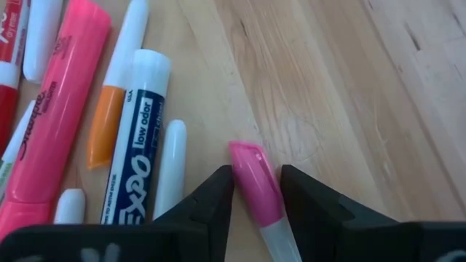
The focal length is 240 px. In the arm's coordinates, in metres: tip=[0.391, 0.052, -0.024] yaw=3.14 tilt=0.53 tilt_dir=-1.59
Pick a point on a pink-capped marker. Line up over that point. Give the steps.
Pink-capped marker: pixel (256, 187)
Going straight down, the gripper lands at: (256, 172)
Error right in the image: about -0.002 m
Error up in the image: about -0.006 m
Image right, in the arm's axes = (cos(yaw), sin(yaw)) = (cos(3.14), sin(3.14)) = (-1.000, 0.002)
Image up, in the arm's axes = (-sin(yaw), cos(yaw)) = (-0.002, -1.000)
Move = error right * image right + error up * image up = -0.002 * (-1.000, 0.002) + (-0.006) * (-0.002, -1.000) = (0.002, 0.006) m
Target = tip + move = (0.391, 0.052) + (0.002, 0.006) = (0.393, 0.058) m
Distance to move = sqrt(0.002^2 + 0.006^2) = 0.006 m
Lined up before moving (within 0.02 m)? 0.006 < 0.02, so yes
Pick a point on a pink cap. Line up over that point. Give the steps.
Pink cap: pixel (250, 171)
Going straight down, the gripper lands at: (256, 172)
Error right in the image: about -0.004 m
Error up in the image: about 0.000 m
Image right, in the arm's axes = (cos(yaw), sin(yaw)) = (cos(3.14), sin(3.14)) = (-1.000, 0.002)
Image up, in the arm's axes = (-sin(yaw), cos(yaw)) = (-0.002, -1.000)
Move = error right * image right + error up * image up = -0.004 * (-1.000, 0.002) + 0.000 * (-0.002, -1.000) = (0.004, 0.000) m
Target = tip + move = (0.391, 0.052) + (0.004, 0.000) = (0.395, 0.052) m
Distance to move = sqrt(0.004^2 + 0.000^2) = 0.004 m
Lined up before moving (within 0.02 m)? 0.004 < 0.02, so yes
